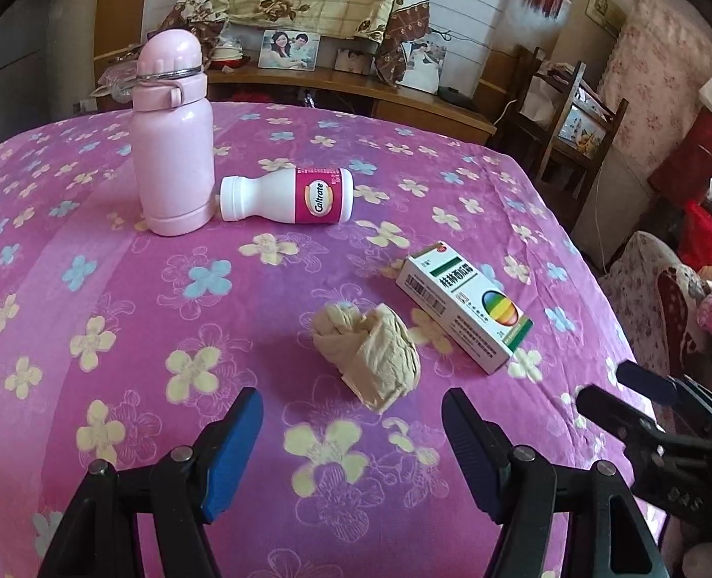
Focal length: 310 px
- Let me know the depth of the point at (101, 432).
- Around 0.114 m.
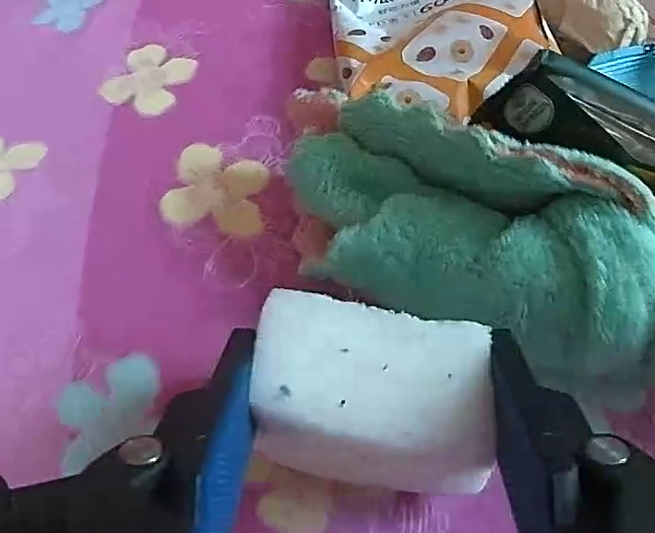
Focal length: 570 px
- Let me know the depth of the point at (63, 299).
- Around 0.163 m.
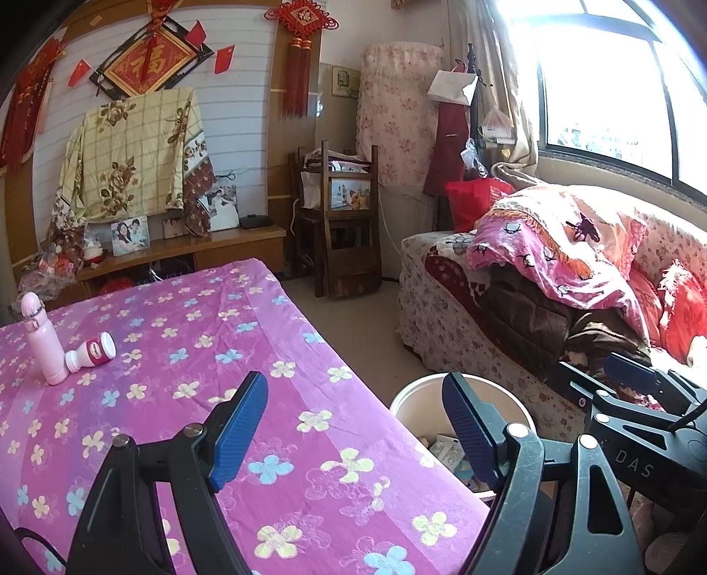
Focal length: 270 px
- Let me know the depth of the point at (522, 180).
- Around 0.982 m.
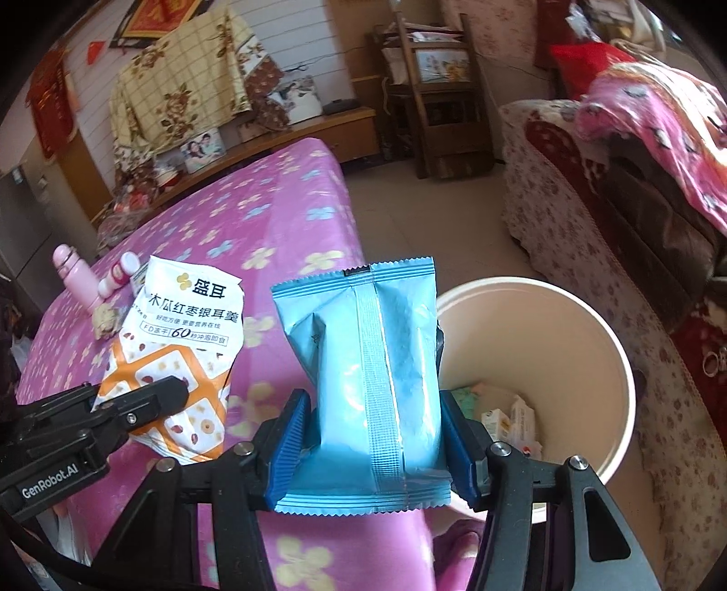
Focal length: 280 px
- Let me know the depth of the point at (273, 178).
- Around 0.479 m.
